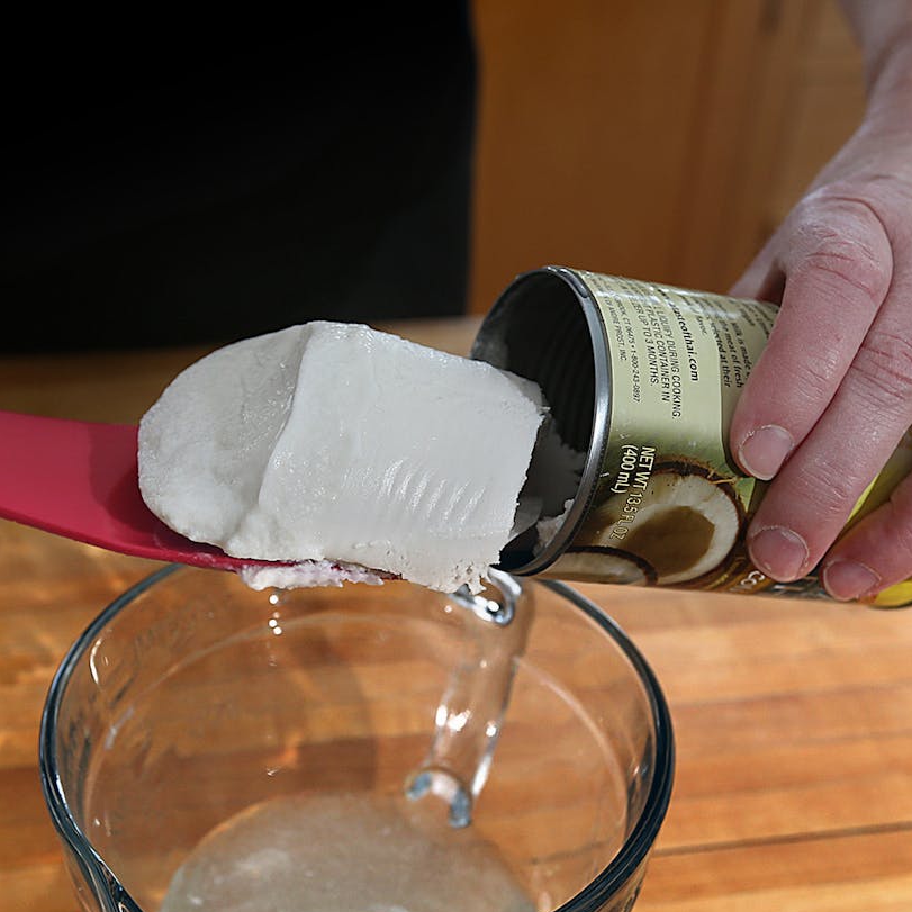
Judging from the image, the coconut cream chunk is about 9.3 centimetres long.
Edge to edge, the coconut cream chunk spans 5.7 centimetres.
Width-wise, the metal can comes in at 8.6 centimetres.
